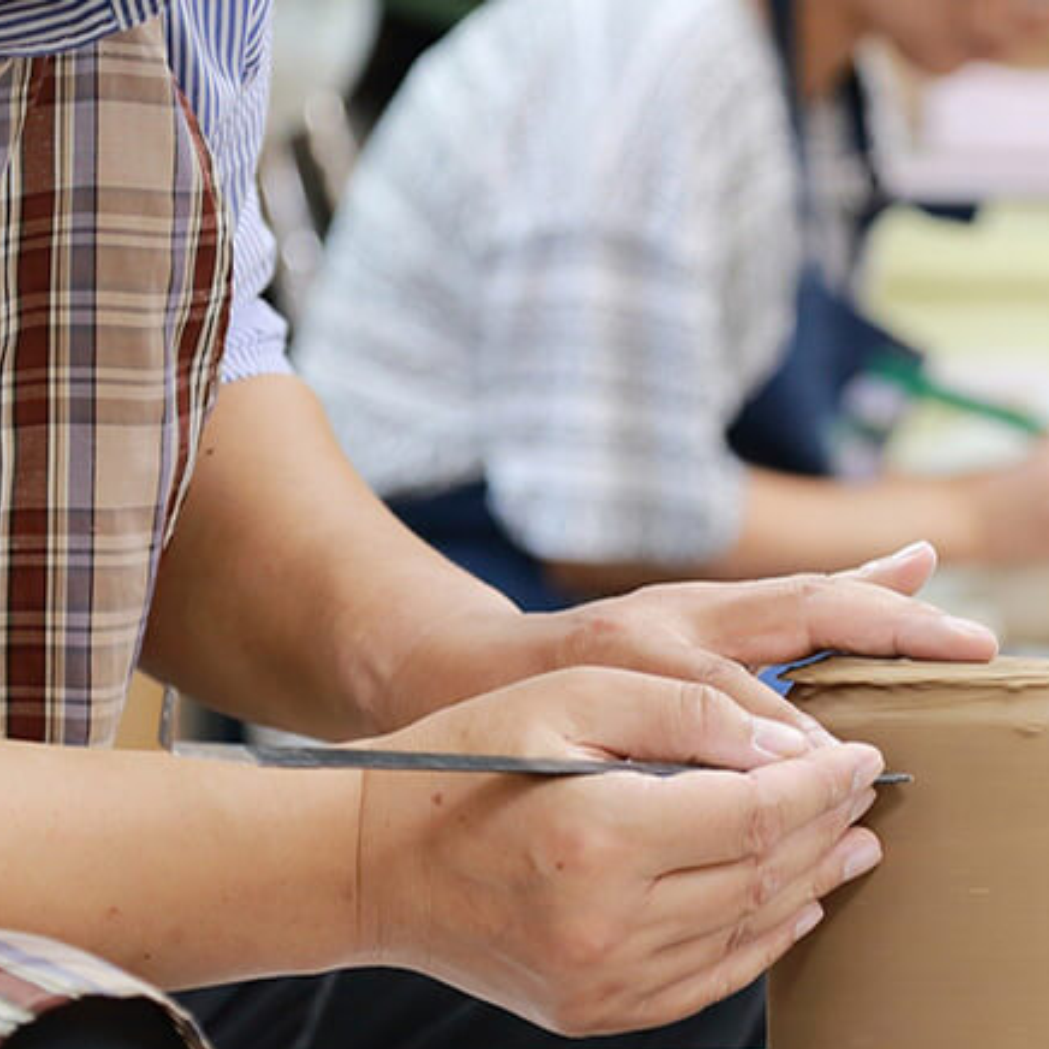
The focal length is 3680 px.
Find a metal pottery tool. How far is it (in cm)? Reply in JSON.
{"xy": [472, 761], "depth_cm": 108.9}
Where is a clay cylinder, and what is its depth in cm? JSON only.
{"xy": [963, 968], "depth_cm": 116.2}
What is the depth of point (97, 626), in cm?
127.1
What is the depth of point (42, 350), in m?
1.238
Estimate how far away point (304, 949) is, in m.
1.138
